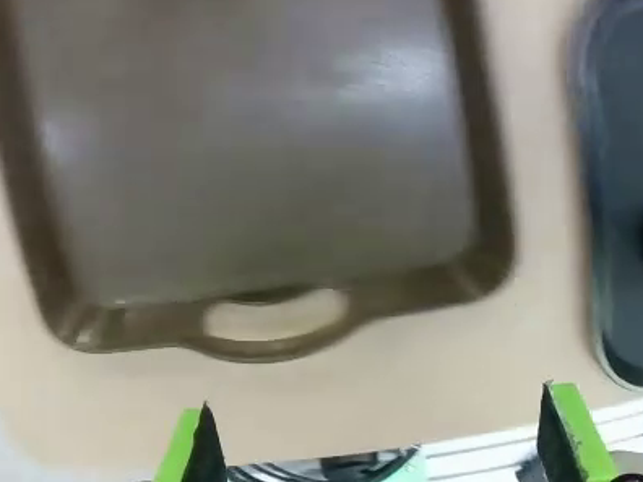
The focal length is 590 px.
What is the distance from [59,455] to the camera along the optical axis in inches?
15.94

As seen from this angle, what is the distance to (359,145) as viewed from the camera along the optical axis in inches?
12.69

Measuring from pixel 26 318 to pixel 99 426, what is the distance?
0.094m

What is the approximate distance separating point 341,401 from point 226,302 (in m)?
0.100

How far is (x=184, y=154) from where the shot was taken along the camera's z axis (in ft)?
1.076

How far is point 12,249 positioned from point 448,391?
303 millimetres

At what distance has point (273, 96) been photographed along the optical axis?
0.316m

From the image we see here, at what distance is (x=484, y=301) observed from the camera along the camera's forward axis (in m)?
0.350

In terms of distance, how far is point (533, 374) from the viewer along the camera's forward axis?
36.4 centimetres

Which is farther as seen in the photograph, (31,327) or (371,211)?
(31,327)

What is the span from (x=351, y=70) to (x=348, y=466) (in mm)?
376

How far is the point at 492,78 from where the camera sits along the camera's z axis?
0.306 meters

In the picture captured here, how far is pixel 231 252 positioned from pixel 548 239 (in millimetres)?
189

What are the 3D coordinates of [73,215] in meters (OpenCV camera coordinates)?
(-0.153, -0.016, 0.342)

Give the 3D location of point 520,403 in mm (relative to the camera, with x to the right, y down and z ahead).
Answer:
(134, 110, 371)

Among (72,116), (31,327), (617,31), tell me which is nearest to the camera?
(617,31)

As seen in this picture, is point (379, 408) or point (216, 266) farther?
point (379, 408)

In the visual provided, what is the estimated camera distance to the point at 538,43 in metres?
0.303

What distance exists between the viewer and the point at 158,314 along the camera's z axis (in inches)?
13.93

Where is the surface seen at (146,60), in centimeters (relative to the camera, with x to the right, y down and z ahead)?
(-9.9, -10.2, 31.3)

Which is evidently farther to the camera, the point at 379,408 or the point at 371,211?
the point at 379,408

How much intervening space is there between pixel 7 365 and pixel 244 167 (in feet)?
0.769

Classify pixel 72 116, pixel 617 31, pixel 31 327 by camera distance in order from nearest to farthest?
pixel 617 31
pixel 72 116
pixel 31 327
